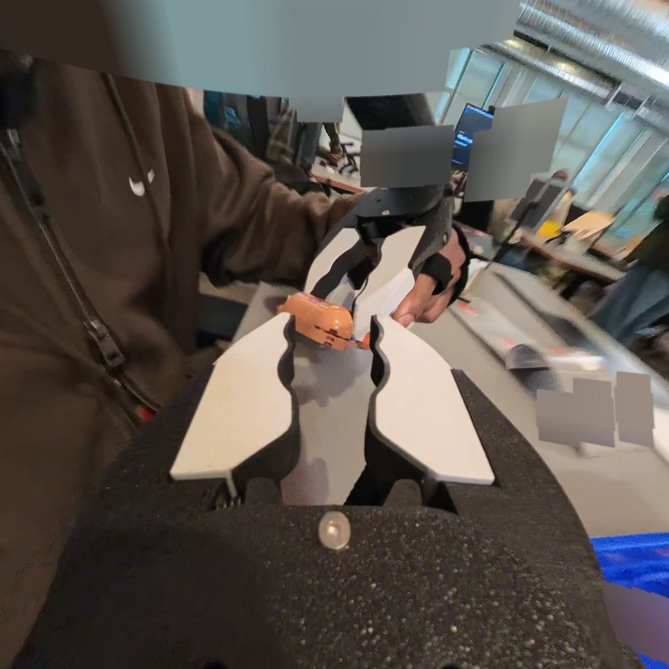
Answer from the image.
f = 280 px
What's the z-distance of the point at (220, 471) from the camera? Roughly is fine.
6 centimeters

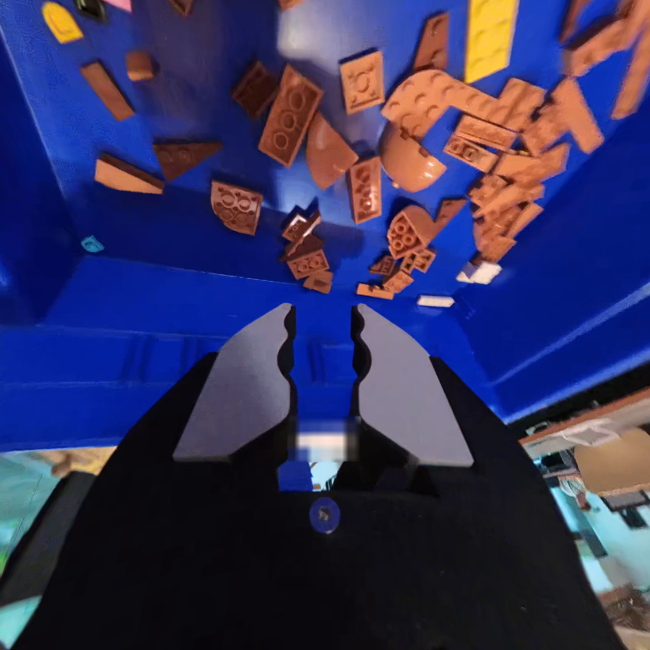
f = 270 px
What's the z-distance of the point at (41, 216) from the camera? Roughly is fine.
12 centimeters

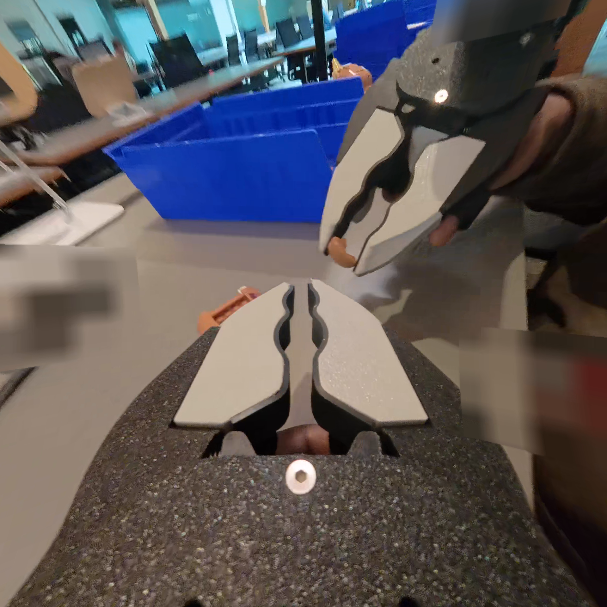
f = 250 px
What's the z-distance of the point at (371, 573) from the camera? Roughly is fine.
4 centimeters

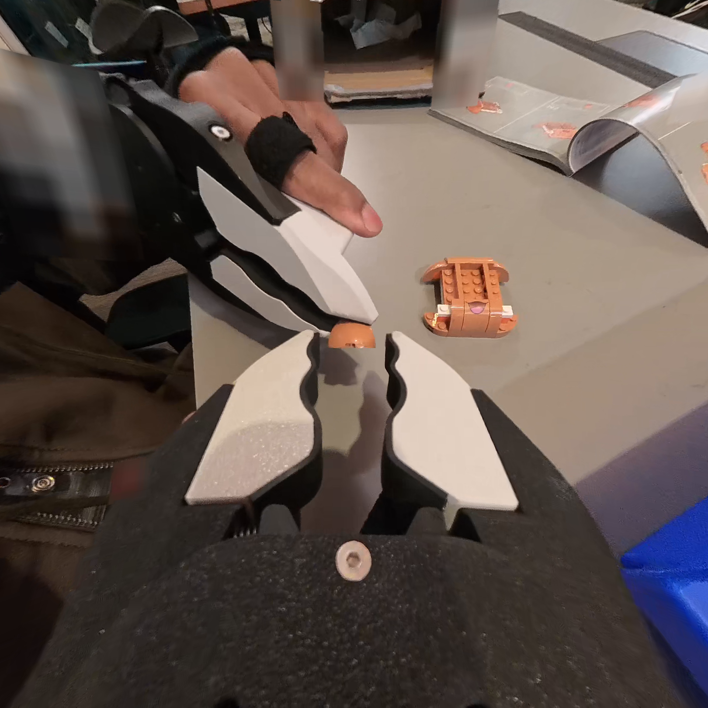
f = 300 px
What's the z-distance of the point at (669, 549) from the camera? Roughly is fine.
12 centimeters

